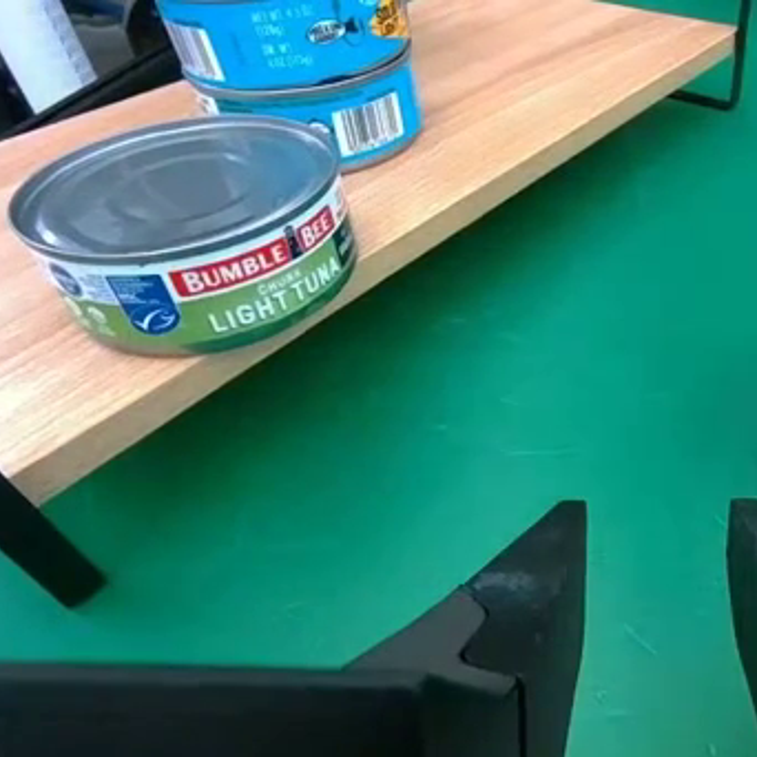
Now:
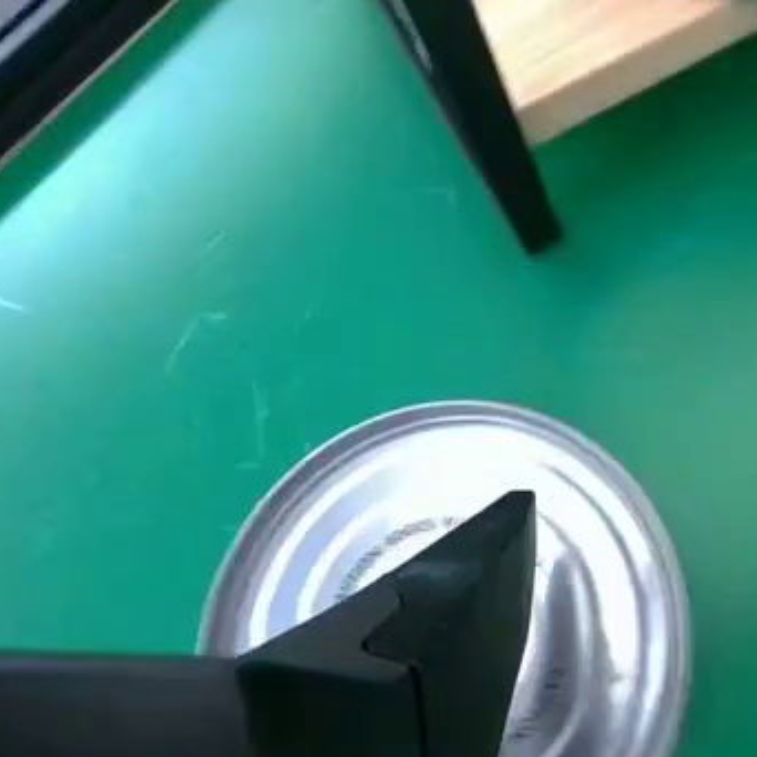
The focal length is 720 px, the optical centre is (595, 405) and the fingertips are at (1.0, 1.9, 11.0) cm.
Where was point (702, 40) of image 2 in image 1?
[183, 395]
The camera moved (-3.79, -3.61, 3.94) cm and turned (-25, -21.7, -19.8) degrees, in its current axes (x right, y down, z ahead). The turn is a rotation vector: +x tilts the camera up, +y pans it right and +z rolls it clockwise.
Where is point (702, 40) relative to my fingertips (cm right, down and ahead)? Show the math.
Same point in image 1: (183, 395)
Lens distortion: small
With the camera's turn undone = (183, 395) rotated by (25, 21.7, 19.8) degrees = (542, -17)
Parallax in x = 542 - 702 = -160 px
Pixels from centre = 542 - 595 = -53 px
Depth = (focal length · move right - pixels from centre · move ahead) / parallax = (720 · (-3.79) - (-53) · 3.94) / (-160) = (-2728.8 - (-208.82)) / (-160) = -2519.98 / (-160) = 15.7 cm
Right of the camera = (x - centre x) · depth / focal length = (702 - 595) · 15.7 / 720 = 2.3 cm
Down from the camera = (y - centre y) · depth / focal length = (40 - 405) · 15.7 / 720 = -8.0 cm
Offset = (right, down, depth) - fingertips = (2.3, -8.0, 15.7) - (1.0, 1.9, 11.0) = (1.3, -9.9, 4.7) cm
Between the fingers? no
